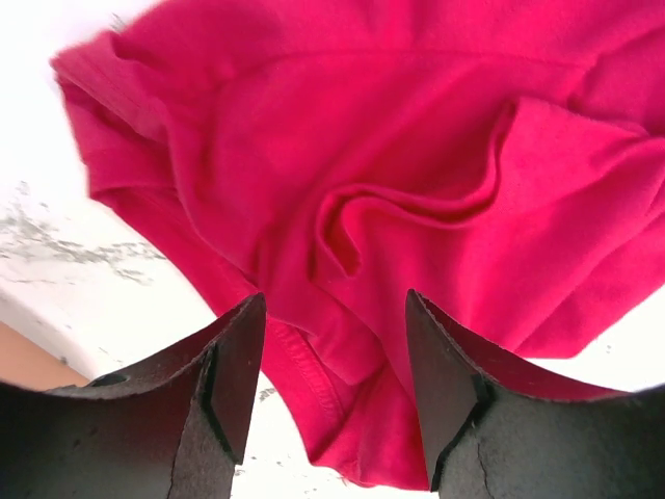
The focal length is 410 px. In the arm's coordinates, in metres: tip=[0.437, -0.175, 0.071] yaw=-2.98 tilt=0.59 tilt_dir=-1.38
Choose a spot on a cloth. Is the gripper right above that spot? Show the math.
Cloth: at (328, 156)
Going straight down, the gripper lands at: (336, 273)
Offset right in the picture ≈ -0.003 m
Offset up in the picture ≈ 0.049 m
Picture right, in the arm's axes = (cos(yaw), sin(yaw)) = (cos(-2.98), sin(-2.98)) = (-0.987, -0.161)
Picture up, in the arm's axes = (-sin(yaw), cos(yaw)) = (0.161, -0.987)
Move = offset right * picture right + offset up * picture up = -0.003 * (-0.987, -0.161) + 0.049 * (0.161, -0.987) = (0.011, -0.048) m
Goal = tip + move = (0.437, -0.175) + (0.011, -0.048) = (0.448, -0.223) m
Length of the move = sqrt(0.011^2 + (-0.048)^2) = 0.049 m
Lined up (within 0.02 m)? 0.049 >= 0.02, so no
